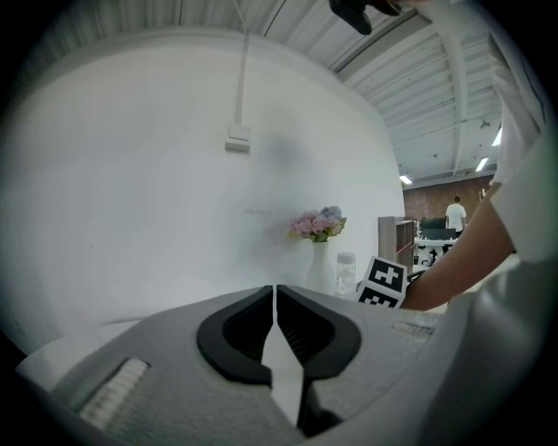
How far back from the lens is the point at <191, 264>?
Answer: 35.1cm
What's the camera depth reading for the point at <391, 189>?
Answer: 108.7cm
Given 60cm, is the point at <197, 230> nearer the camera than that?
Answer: yes
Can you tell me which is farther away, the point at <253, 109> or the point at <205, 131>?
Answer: the point at <253, 109>
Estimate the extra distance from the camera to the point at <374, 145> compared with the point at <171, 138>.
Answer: 64.7cm
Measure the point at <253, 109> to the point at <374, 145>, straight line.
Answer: 117.9cm
